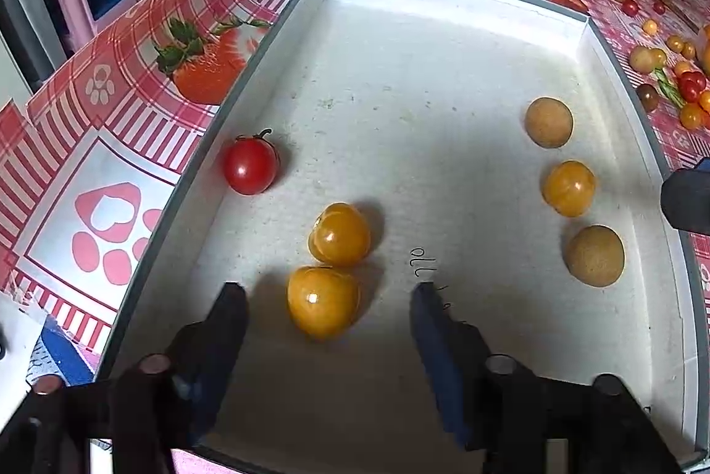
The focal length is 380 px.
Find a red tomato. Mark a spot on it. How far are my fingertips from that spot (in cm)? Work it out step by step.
Where the fingertips would meet: pixel (328, 292), depth ≈ 13.1 cm
Red tomato: pixel (250, 164), depth ≈ 14.6 cm
Ahead = object depth − fingertip depth = 14.6 − 13.1 = 1.5 cm
Right of the fingertips ≈ -3.0 cm
Down from the fingertips ≈ -4.6 cm
Distance = √(ahead² + right² + down²) = √(1.5² + (-3.0)² + (-4.6)²) = 5.7 cm
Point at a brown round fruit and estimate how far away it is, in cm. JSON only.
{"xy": [594, 254], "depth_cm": 12.2}
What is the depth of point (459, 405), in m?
0.06
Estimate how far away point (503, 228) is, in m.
0.15
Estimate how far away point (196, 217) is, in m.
0.14
